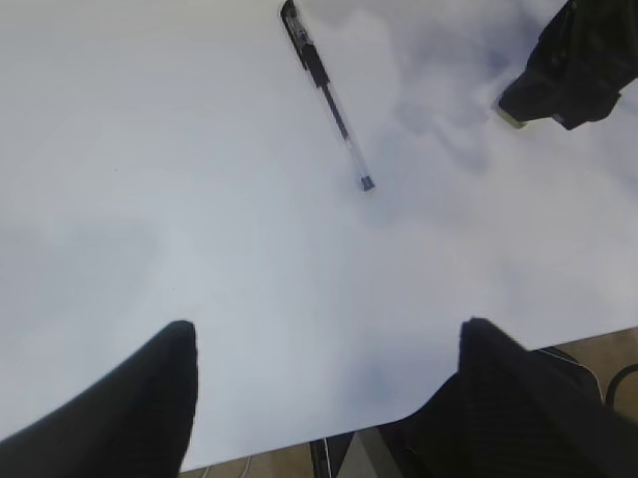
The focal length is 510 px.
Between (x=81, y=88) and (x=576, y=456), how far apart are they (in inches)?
14.77

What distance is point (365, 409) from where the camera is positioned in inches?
13.60

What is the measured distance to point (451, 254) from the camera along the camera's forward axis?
36.0 centimetres

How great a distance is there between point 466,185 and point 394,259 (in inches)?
2.98

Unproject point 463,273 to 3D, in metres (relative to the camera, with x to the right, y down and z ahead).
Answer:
(0.101, 0.024, 0.359)

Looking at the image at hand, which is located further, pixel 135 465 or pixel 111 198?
pixel 111 198

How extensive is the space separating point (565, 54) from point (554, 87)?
0.023m

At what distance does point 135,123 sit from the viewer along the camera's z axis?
1.169ft

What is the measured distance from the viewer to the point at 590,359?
1155 mm

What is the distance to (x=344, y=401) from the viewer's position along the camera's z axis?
1.132 ft

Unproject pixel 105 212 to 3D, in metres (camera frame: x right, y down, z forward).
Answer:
(-0.145, -0.018, 0.349)

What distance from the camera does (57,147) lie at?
351 millimetres

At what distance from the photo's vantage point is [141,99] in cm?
35.9

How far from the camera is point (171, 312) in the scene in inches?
13.55

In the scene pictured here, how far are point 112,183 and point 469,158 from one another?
9.92 inches

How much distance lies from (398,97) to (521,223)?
126mm

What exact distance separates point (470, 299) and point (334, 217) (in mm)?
110

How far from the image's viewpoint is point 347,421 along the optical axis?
0.344 m

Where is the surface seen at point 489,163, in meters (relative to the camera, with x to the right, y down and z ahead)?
(0.123, -0.055, 0.369)

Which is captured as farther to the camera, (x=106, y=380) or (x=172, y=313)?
(x=172, y=313)
